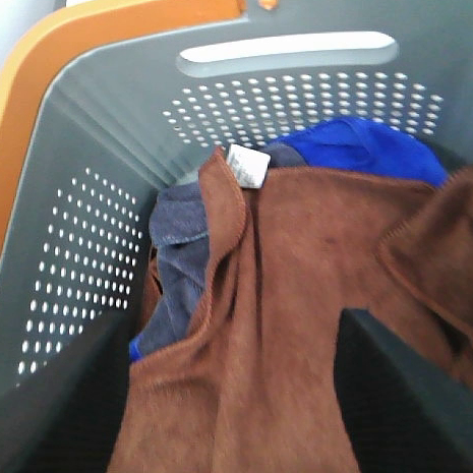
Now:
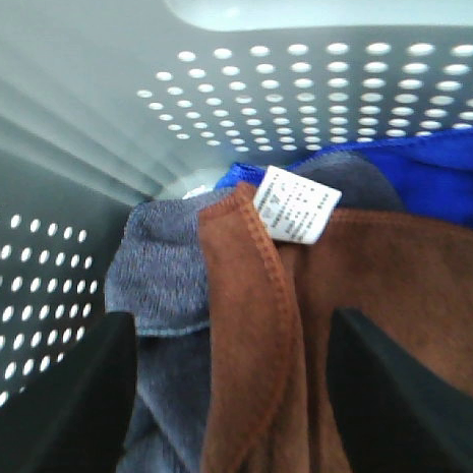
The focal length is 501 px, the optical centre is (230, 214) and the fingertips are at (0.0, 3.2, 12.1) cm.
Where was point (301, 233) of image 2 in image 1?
[253, 181]
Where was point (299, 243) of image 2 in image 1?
[253, 188]
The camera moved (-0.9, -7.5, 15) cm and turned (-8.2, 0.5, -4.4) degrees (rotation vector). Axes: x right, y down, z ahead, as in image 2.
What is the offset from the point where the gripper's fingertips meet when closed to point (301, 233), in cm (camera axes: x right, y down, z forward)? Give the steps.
In image 1: (253, 181)
Lens distortion: small
Corrected for the turn = (253, 181) rotated by (8.2, -0.5, 4.4) degrees = (254, 110)
Disparity in y = 110 - 233 = -123 px
Pixels from centre = 110 - 214 = -104 px
Depth = (focal length · move down - pixels from centre · move ahead) / disparity = (501 · (-7.5) - (-104) · 15) / (-123) = (-3757.5 - (-1560)) / (-123) = -2197.5 / (-123) = 17.9 cm
Right of the camera = (x - centre x) · depth / focal length = (301 - 230) · 17.9 / 501 = 2.5 cm
Down from the camera = (y - centre y) · depth / focal length = (233 - 214) · 17.9 / 501 = 0.7 cm
Offset = (right, down, depth) - fingertips = (2.5, 0.7, 17.9) - (0.0, 3.2, 12.1) = (2.5, -2.5, 5.8) cm
Between the fingers? no
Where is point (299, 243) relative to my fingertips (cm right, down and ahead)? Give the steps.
In image 1: (253, 188)
Lens distortion: small
Corrected for the turn = (253, 188) rotated by (8.2, -0.5, 4.4) degrees = (254, 117)
Disparity in y = 117 - 243 = -126 px
Pixels from centre = 117 - 214 = -97 px
Depth = (focal length · move down - pixels from centre · move ahead) / disparity = (501 · (-7.5) - (-97) · 15) / (-126) = (-3757.5 - (-1455)) / (-126) = -2302.5 / (-126) = 18.3 cm
Right of the camera = (x - centre x) · depth / focal length = (299 - 230) · 18.3 / 501 = 2.5 cm
Down from the camera = (y - centre y) · depth / focal length = (243 - 214) · 18.3 / 501 = 1.1 cm
Offset = (right, down, depth) - fingertips = (2.5, 1.1, 18.3) - (0.0, 3.2, 12.1) = (2.5, -2.1, 6.2) cm
Between the fingers? no
